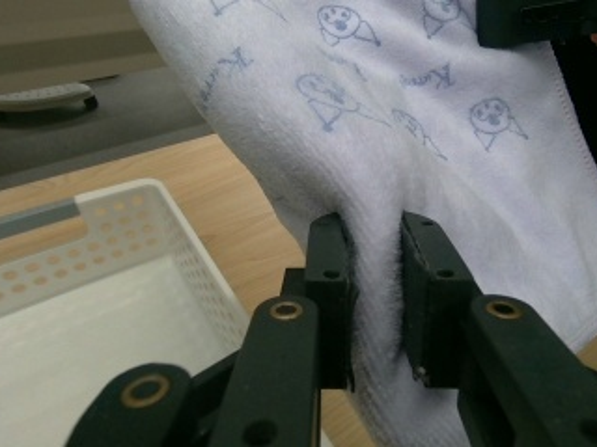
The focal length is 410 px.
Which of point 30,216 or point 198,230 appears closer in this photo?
point 30,216

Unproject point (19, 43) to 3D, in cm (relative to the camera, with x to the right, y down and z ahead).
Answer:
(-77.3, -50.2, 118.7)

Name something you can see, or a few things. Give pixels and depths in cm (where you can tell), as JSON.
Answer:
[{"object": "towel", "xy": [420, 140]}, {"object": "basket", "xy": [75, 280], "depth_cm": 36.4}]

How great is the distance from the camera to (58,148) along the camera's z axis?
62.07 inches

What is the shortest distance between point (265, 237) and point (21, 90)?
3.971ft

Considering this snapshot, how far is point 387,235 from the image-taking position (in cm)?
9.4

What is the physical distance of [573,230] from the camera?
168 mm

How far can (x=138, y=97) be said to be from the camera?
1.895 meters

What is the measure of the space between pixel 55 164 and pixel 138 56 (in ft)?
1.633

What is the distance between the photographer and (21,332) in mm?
338

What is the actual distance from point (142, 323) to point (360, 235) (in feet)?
0.975

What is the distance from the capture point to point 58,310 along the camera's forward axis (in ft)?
1.157

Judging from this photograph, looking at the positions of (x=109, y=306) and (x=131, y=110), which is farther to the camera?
(x=131, y=110)

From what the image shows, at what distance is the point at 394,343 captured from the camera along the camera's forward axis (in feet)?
0.302

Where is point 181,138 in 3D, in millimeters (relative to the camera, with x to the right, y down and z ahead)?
(-462, -340, 1661)

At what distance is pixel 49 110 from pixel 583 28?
203.2cm

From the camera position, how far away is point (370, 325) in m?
0.091

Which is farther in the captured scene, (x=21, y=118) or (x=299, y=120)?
(x=21, y=118)
